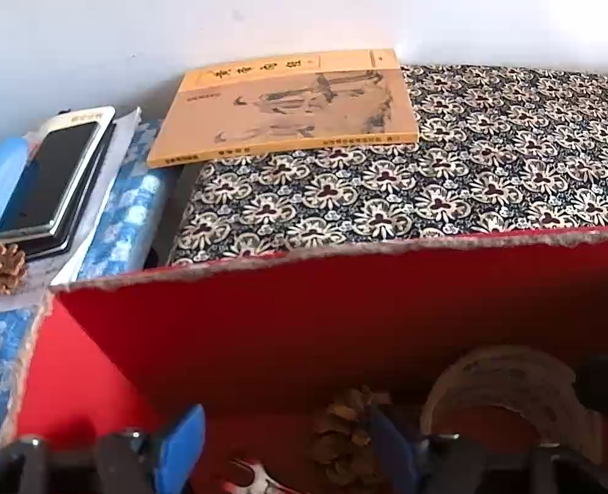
[request] I'd like the distance from the camera to the spot at x=565, y=397. I need it in cm.
[reply] Maybe 17.6 cm.
[request] Who is nearer to the camera, the spot at x=348, y=102 or the red box @ x=428, y=298?
[reply] Should be the red box @ x=428, y=298.
[request] The pine cone @ x=344, y=436 is how far from the camera (cm)?
[reply] 18.8 cm, roughly.
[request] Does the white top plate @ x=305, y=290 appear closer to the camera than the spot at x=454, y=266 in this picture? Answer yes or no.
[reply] I can't see the white top plate here.
